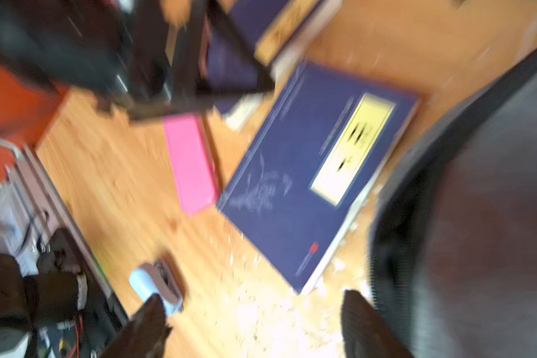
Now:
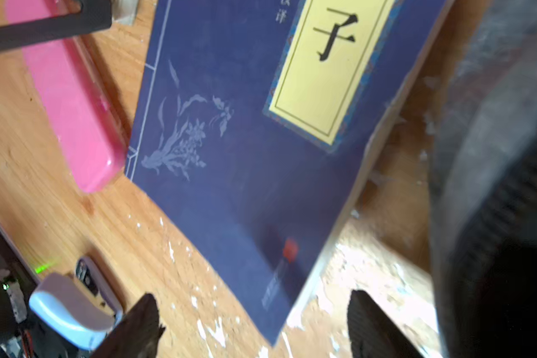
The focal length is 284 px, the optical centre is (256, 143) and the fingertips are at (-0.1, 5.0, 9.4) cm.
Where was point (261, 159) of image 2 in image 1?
[303, 207]
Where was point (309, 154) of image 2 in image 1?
[326, 209]
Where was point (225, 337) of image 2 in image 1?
[258, 315]
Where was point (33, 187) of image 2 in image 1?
[127, 208]
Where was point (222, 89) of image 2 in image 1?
[288, 174]
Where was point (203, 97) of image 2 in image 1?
[277, 175]
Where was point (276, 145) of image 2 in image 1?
[311, 204]
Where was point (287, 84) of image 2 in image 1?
[320, 178]
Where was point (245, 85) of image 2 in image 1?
[300, 174]
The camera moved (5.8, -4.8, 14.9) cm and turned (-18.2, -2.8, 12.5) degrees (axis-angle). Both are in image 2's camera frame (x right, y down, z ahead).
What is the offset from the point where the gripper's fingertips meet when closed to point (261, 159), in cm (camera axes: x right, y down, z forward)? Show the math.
In image 1: (303, 207)
Lens distortion: small
Without the rotation = (303, 207) rotated by (18.2, 2.8, -12.5) degrees = (320, 103)
Parallax in x = 320 - 261 = 59 px
Pixels from centre = 320 - 256 = 64 px
Depth = (focal length × move right - pixels from centre × move ahead) / parallax = (284 × 5.8 - 64 × 14.9) / 59 = (1647.2 - 953.6) / 59 = 693.6 / 59 = 11.8 cm
Right of the camera = (x - centre x) × depth / focal length = (261 - 256) × 11.8 / 284 = 0.2 cm
Down from the camera = (y - centre y) × depth / focal length = (159 - 143) × 11.8 / 284 = 0.7 cm
Offset = (right, down, depth) - fingertips = (0.2, 0.7, 11.8) - (-0.1, 5.0, 9.4) = (0.3, -4.3, 2.4) cm
If I closed now, would that point be between the fingertips? no
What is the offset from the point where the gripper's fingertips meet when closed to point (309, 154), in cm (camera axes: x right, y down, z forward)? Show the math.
In image 1: (326, 209)
Lens distortion: small, but non-square pixels can throw off triangulation
Estimated depth ≈ 10.4 cm
Right of the camera = (x - centre x) × depth / focal length = (309 - 256) × 10.4 / 284 = 1.9 cm
Down from the camera = (y - centre y) × depth / focal length = (154 - 143) × 10.4 / 284 = 0.4 cm
Offset = (right, down, depth) - fingertips = (1.9, 0.4, 10.4) - (-0.1, 5.0, 9.4) = (2.0, -4.6, 1.0) cm
If I closed now, would that point be between the fingertips? no
